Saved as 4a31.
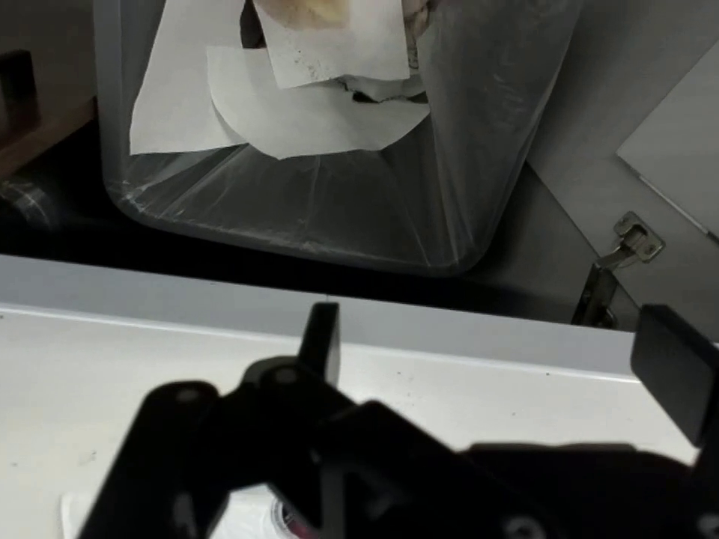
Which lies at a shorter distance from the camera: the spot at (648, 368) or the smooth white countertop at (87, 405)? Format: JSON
{"value": "spot at (648, 368)"}
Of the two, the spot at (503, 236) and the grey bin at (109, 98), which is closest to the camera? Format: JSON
{"value": "grey bin at (109, 98)"}
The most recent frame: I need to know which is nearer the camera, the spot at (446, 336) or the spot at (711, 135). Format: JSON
{"value": "spot at (446, 336)"}
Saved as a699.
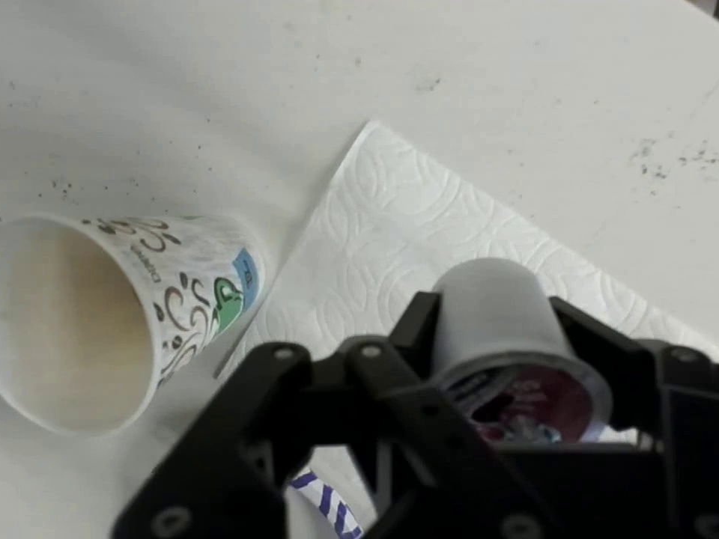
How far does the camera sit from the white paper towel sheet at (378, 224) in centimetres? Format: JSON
{"value_cm": 28.5}
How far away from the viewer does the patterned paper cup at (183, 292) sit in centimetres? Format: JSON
{"value_cm": 22.4}
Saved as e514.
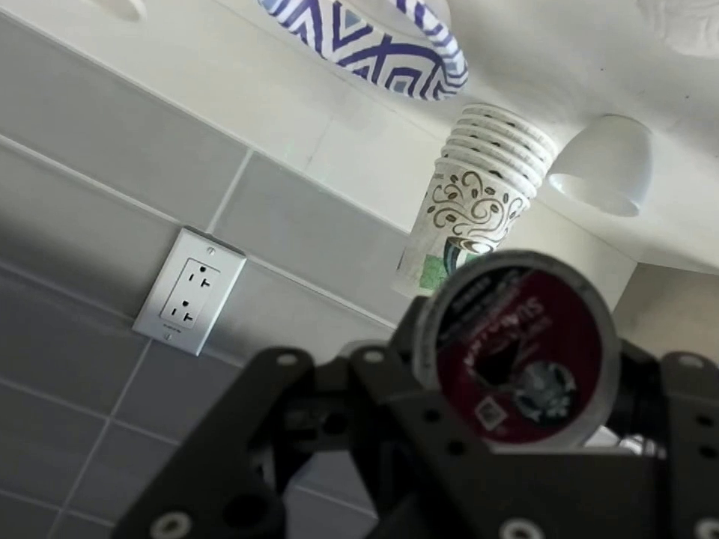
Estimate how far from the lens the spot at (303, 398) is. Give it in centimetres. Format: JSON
{"value_cm": 11.5}
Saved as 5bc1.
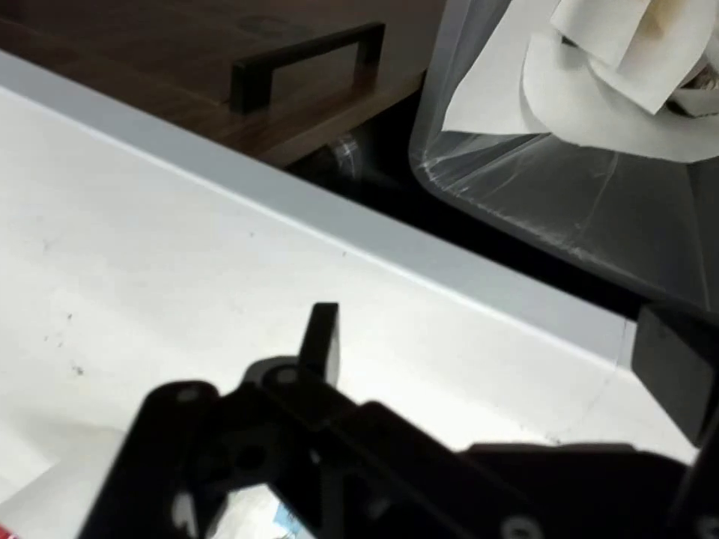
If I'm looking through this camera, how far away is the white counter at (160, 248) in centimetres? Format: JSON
{"value_cm": 33.3}
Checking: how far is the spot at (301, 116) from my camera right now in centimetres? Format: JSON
{"value_cm": 39.7}
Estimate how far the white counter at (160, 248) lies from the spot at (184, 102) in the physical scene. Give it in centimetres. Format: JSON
{"value_cm": 11.2}
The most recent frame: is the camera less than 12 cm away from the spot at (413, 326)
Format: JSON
{"value": false}
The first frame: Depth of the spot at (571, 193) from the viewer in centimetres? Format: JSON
{"value_cm": 50.3}
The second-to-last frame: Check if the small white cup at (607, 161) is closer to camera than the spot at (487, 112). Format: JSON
{"value": true}
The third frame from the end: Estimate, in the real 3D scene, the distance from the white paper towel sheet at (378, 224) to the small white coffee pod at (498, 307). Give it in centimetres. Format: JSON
{"value_cm": 15.1}
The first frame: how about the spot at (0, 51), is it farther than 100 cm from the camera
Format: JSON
{"value": false}
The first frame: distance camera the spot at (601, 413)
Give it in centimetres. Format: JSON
{"value_cm": 26.7}
